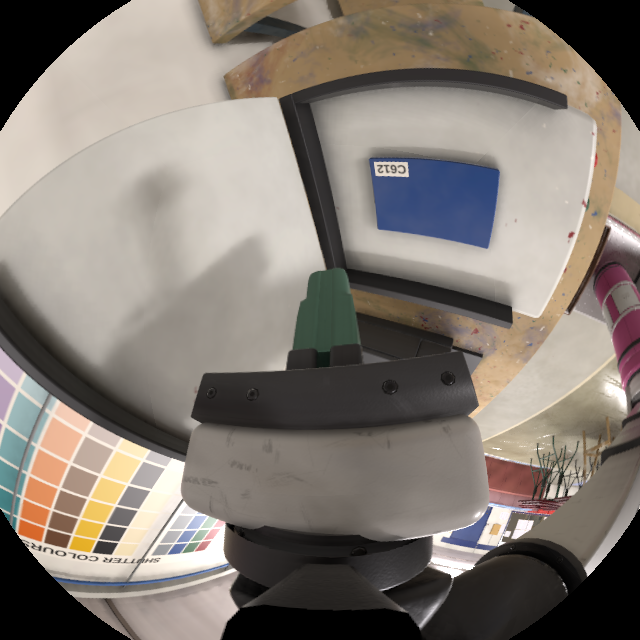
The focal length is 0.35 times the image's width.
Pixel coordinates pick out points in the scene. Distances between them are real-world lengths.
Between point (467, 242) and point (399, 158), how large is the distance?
0.13m

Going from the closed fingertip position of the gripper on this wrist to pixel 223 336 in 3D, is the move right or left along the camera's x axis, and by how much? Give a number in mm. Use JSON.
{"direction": "left", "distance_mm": 94}

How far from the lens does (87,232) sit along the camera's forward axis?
0.227 ft

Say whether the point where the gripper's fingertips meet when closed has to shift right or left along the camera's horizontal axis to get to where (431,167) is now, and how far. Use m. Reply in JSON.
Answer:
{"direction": "right", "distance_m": 0.111}

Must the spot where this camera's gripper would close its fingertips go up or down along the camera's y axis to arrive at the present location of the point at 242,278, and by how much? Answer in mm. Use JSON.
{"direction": "up", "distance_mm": 23}

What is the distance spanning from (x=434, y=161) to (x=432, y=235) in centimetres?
9.4

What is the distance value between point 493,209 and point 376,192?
142 mm

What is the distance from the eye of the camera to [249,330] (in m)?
0.22

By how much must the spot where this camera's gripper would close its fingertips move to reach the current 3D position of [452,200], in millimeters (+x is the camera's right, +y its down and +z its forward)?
(140, -118, 63)

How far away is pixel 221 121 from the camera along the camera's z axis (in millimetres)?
120

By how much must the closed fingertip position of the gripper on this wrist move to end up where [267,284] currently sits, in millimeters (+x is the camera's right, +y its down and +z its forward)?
(-63, -22, 97)

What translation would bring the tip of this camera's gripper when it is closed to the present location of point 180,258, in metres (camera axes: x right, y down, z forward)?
(-0.107, -0.029, 0.004)

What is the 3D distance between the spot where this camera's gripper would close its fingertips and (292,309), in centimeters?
15.4

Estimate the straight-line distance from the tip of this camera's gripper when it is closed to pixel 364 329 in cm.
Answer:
43.7

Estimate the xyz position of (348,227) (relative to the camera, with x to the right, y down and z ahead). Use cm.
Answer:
(4.3, -13.9, 31.5)

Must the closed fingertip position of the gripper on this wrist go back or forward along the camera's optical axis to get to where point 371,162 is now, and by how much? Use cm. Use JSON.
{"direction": "forward", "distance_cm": 8.0}

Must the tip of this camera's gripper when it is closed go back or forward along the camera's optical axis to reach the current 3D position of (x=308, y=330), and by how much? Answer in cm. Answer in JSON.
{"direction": "back", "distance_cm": 4.1}

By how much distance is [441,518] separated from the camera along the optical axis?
3.2cm

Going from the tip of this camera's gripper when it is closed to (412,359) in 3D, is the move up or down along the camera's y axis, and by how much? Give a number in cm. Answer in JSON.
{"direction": "down", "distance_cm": 2.7}

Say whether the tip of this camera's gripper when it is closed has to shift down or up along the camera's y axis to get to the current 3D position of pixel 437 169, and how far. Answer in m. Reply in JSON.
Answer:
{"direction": "up", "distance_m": 0.145}
